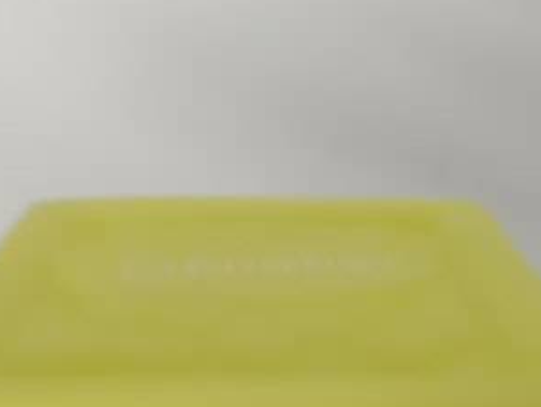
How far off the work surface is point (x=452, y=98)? roughly 0 millimetres
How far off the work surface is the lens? roughly 355 millimetres
